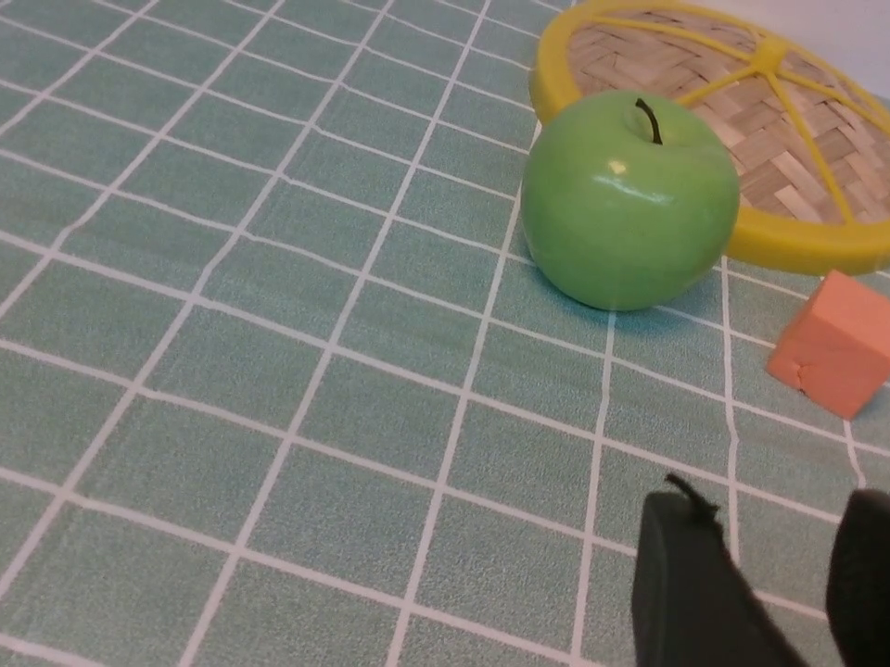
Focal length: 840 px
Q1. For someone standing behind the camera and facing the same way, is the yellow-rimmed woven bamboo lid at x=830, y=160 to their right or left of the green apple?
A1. right

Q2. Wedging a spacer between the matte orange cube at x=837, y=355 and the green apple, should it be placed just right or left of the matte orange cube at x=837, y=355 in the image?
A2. left

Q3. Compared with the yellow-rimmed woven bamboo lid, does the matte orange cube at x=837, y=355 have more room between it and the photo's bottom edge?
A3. no

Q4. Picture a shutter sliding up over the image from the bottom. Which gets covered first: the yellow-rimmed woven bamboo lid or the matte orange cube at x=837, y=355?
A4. the matte orange cube

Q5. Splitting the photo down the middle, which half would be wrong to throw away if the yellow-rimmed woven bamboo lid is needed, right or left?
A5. right

